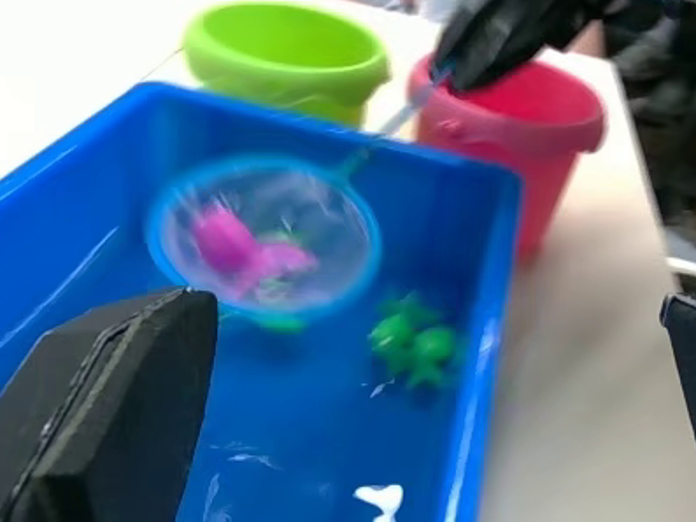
What's the z-distance of the point at column 554, row 421 from the camera? Roughly 29.9 cm.
How far away from the viewer does the point at column 218, row 63 sit? Roughly 35.9 cm.
Quick one: depth of the point at column 449, row 141? Roughly 35.0 cm.
